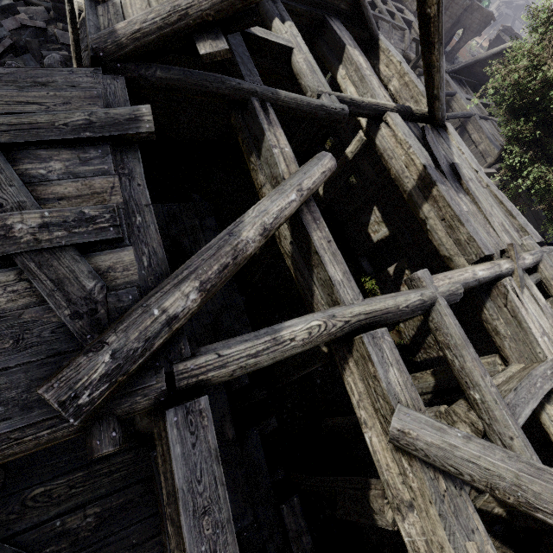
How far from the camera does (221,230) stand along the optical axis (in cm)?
1009

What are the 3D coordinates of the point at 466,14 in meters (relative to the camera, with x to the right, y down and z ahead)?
(24.65, -34.08, 35.94)

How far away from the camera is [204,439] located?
97.0 inches

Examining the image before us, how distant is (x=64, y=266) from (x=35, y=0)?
15.5 m

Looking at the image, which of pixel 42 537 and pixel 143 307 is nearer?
pixel 143 307

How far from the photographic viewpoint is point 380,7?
2623 cm

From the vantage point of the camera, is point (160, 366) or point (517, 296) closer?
point (160, 366)

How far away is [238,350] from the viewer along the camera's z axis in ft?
9.27

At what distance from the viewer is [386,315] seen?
158 inches

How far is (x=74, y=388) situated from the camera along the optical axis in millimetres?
1972

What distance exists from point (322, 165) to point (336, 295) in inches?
85.3

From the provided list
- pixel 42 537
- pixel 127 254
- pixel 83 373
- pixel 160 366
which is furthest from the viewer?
pixel 42 537

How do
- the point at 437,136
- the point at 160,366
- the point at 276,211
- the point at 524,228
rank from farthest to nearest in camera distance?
1. the point at 437,136
2. the point at 524,228
3. the point at 276,211
4. the point at 160,366

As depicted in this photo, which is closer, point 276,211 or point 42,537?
point 276,211

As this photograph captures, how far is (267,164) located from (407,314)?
3.43 m

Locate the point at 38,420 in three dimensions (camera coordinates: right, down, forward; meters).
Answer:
(-1.91, 1.15, 2.21)

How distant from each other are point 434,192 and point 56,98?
7.11 meters

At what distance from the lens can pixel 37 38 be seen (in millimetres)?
10500

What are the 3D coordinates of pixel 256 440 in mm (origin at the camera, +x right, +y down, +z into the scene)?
(-396, 3197, 5398)

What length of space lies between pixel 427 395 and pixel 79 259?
8.29 m

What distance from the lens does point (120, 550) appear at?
4.09m

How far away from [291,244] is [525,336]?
4.92 meters

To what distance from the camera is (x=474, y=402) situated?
4.09 meters
